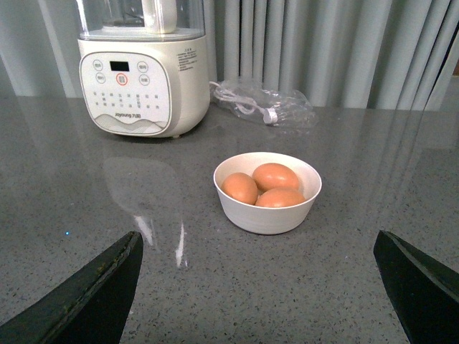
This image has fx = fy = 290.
nearest fingertip candidate the topmost egg vs the white bowl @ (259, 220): white bowl
